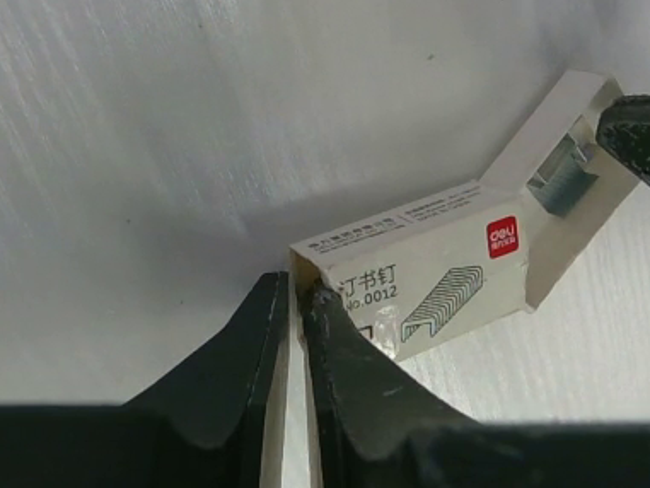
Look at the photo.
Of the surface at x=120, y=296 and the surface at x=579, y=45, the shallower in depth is the surface at x=120, y=296.
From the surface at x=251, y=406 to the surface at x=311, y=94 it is 8 centimetres.
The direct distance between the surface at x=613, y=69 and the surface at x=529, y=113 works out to 3 centimetres.
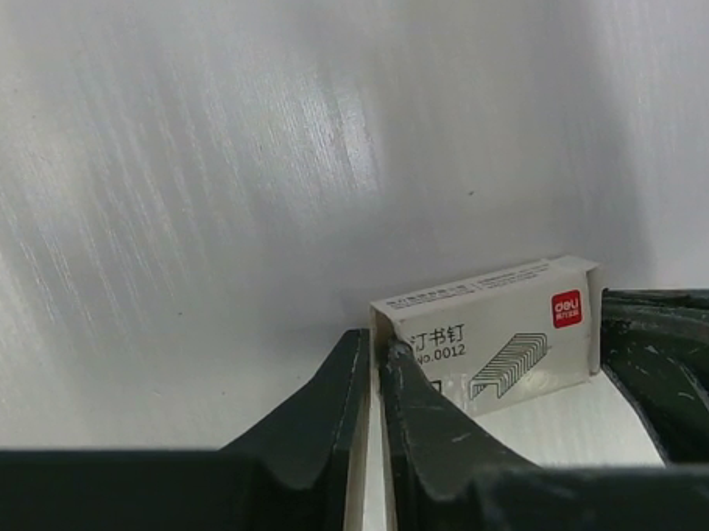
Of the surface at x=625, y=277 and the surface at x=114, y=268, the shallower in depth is the surface at x=114, y=268.
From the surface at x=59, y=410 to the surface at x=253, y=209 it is 6 centimetres.
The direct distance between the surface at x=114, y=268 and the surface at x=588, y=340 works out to 11 centimetres.
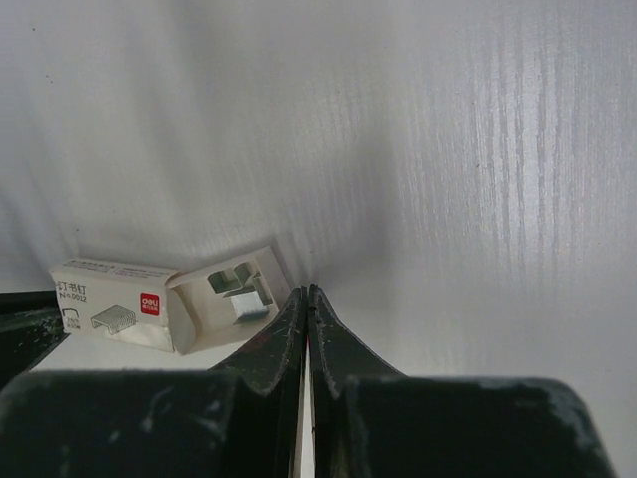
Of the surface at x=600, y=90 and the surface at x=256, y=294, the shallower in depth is the surface at x=600, y=90.
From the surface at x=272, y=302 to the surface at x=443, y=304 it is 7 centimetres.
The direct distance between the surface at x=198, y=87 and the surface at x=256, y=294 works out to 8 centimetres.
